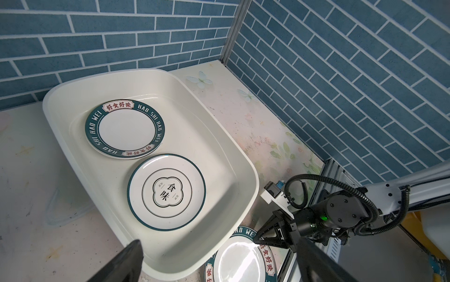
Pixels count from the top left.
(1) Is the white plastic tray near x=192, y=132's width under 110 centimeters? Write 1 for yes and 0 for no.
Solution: 1
